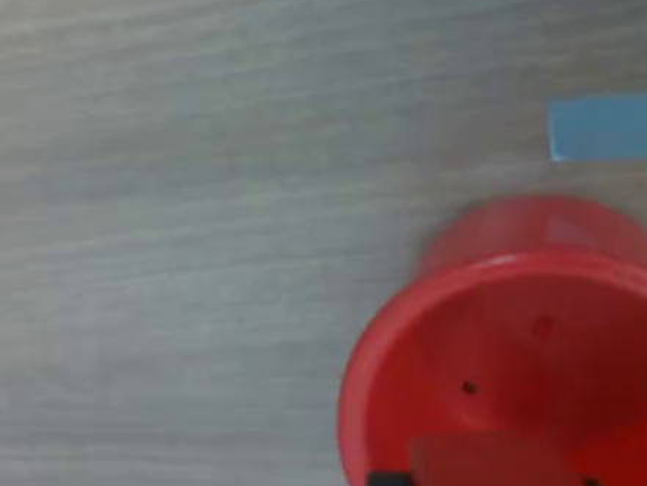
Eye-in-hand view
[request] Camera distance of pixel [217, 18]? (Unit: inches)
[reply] 10.4 inches.
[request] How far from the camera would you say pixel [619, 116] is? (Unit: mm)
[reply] 249 millimeters.
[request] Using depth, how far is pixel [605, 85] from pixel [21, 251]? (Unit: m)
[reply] 0.194 meters.
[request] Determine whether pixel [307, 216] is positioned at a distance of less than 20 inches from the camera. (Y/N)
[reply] Y.
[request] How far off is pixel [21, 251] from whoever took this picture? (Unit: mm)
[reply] 304 millimeters.
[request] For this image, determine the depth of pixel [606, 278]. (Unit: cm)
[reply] 19.0 centimeters.
